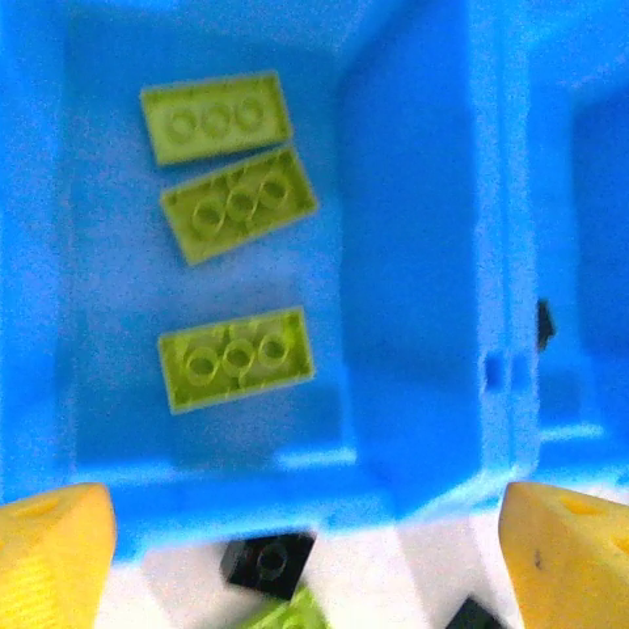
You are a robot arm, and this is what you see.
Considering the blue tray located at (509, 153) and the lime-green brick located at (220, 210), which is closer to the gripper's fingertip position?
The blue tray.
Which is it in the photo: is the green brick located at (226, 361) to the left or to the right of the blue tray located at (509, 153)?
Left.
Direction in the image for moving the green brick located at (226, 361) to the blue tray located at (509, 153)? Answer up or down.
Up.
